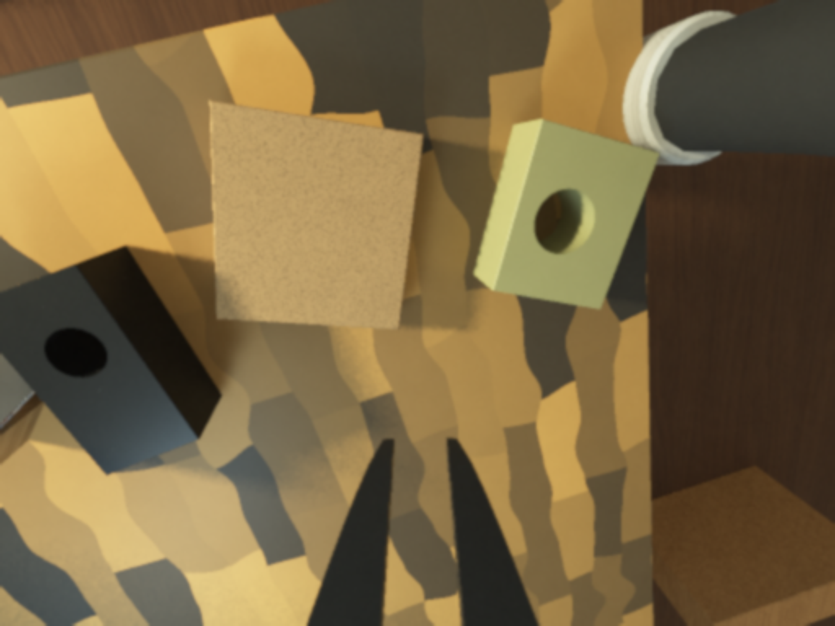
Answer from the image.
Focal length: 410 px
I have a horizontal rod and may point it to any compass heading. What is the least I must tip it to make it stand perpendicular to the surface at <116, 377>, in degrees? 90
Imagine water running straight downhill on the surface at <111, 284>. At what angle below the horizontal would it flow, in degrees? 90
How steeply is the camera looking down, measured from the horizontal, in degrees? 68
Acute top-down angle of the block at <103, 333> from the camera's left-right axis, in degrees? 71
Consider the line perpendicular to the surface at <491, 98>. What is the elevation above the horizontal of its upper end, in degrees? 90
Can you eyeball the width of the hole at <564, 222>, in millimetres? 41
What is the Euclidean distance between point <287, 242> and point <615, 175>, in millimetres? 207
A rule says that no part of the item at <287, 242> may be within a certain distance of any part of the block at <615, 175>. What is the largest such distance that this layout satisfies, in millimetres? 55
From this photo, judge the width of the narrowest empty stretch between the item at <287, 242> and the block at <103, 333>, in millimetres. 36
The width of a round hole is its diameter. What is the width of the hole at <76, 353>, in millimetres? 31
